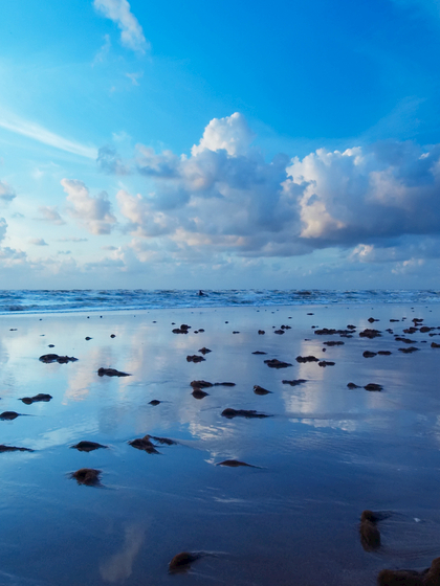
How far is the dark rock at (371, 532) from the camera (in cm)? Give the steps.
Opposite edges: (372, 511), (368, 550)
Real size ≈ 30.7 cm
Size in pixels = √((372 − 368)² + (550 − 511)²) = 39 px
Focal length ≈ 460 px
Distance = focal length × real size / size in pixels = 460 × 30.7 / 39 = 362.1 cm
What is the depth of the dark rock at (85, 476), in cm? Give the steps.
Opposite edges: (71, 475), (99, 478)
Real size ≈ 29.7 cm
Size in pixels = √((99 − 71)² + (478 − 475)²) = 28 px
Distance = focal length × real size / size in pixels = 460 × 29.7 / 28 = 487.9 cm
